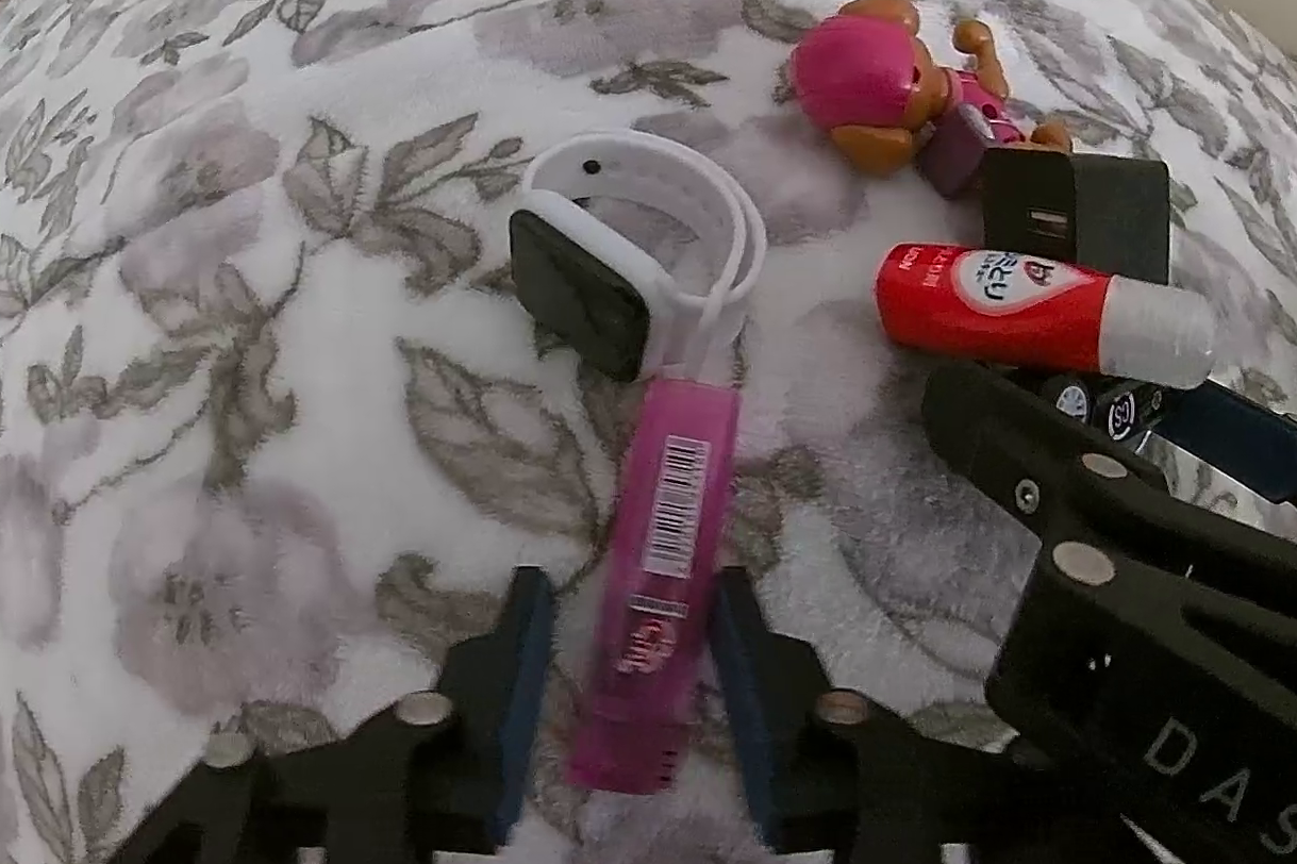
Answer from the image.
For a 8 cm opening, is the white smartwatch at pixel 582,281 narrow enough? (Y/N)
Y
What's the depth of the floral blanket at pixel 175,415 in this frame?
about 13.7 cm
